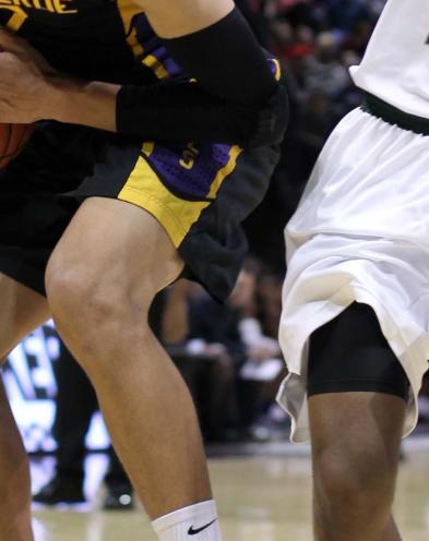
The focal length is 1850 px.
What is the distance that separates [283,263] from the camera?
1749cm

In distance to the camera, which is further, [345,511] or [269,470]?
[269,470]

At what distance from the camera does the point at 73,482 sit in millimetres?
9115

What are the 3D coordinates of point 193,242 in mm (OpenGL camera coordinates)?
(-42, 57, -3763)

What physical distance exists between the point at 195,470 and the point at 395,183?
69 cm

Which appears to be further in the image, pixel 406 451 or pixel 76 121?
pixel 406 451

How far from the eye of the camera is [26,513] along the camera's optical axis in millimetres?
3799

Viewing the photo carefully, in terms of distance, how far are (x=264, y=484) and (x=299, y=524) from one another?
6.42ft

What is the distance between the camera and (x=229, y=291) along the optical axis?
396 centimetres

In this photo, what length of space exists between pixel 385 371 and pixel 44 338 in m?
8.23

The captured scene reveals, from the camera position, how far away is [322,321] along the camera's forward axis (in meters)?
3.52

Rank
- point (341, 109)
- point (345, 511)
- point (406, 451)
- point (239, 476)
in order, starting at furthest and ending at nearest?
point (341, 109) > point (406, 451) > point (239, 476) > point (345, 511)

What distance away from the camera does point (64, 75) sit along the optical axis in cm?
375

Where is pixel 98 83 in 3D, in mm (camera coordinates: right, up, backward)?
(-232, 376, -3713)

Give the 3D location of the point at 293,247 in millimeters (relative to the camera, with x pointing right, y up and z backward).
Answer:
(159, 47, -3737)

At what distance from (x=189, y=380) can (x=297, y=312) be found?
320 inches

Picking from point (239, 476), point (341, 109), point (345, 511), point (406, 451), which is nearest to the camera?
point (345, 511)

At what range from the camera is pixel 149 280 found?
3633 mm

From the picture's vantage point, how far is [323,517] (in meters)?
3.50

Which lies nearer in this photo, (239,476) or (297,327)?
(297,327)

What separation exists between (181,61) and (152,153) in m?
0.21

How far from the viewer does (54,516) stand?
348 inches

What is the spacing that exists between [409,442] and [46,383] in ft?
12.3
